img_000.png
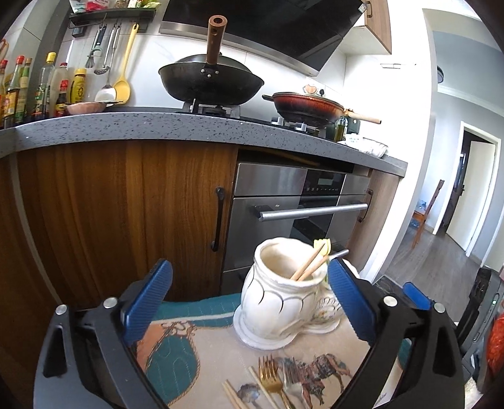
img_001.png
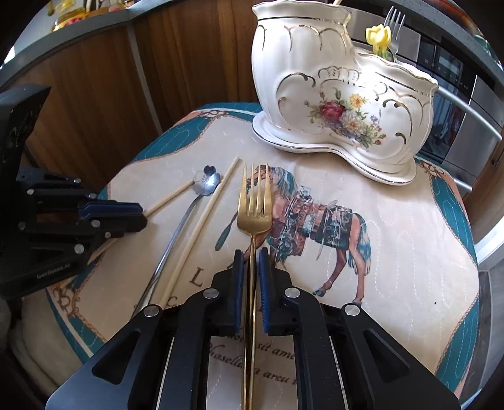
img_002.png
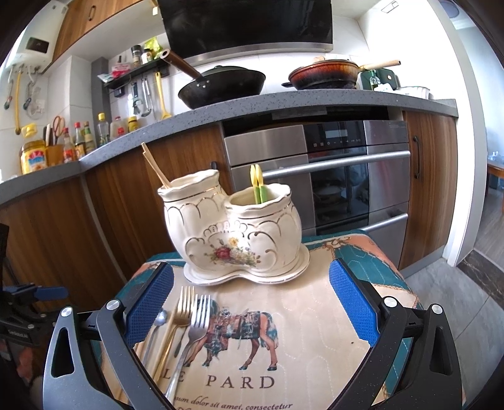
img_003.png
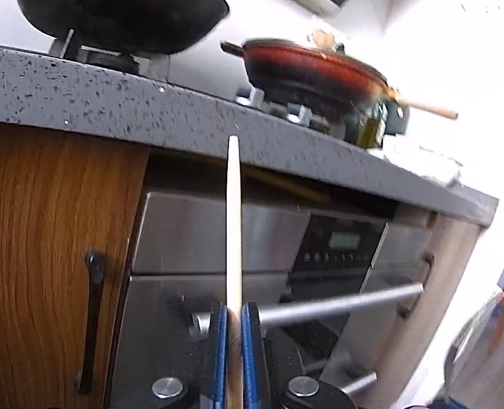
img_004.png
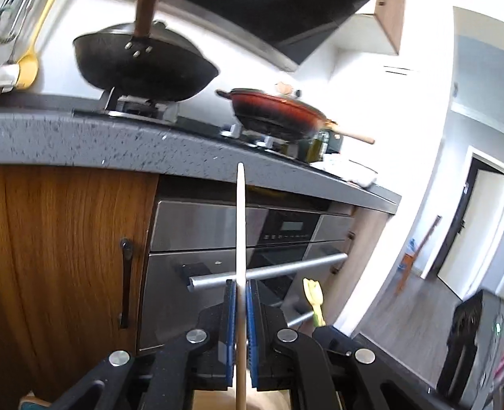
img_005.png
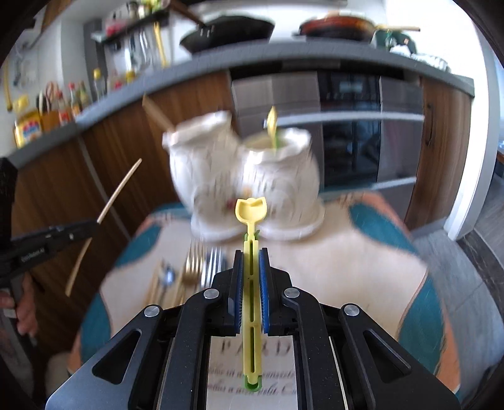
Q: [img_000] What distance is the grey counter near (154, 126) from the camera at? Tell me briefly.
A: Somewhere near 10.5 inches.
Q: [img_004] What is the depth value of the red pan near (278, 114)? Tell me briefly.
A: Close to 25.6 inches.
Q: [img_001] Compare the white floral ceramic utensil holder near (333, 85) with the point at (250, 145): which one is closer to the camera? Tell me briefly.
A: Going with the white floral ceramic utensil holder near (333, 85).
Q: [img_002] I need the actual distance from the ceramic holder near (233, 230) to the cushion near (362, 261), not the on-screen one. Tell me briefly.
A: Around 7.2 inches.
